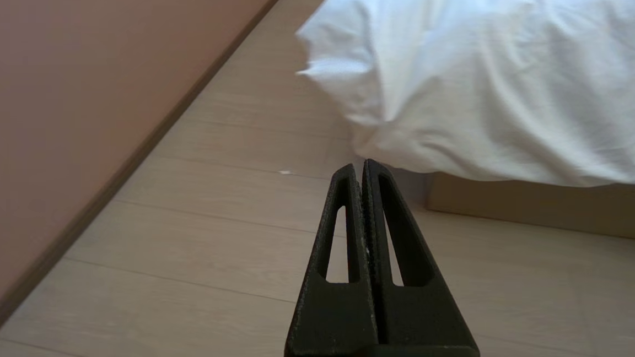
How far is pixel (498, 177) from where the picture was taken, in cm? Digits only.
65.0
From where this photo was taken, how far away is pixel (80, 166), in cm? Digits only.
94.8
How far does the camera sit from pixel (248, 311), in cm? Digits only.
79.7
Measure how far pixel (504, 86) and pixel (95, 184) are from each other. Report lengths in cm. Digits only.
101.4
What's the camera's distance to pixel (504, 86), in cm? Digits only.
56.0
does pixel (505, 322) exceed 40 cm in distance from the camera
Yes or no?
yes
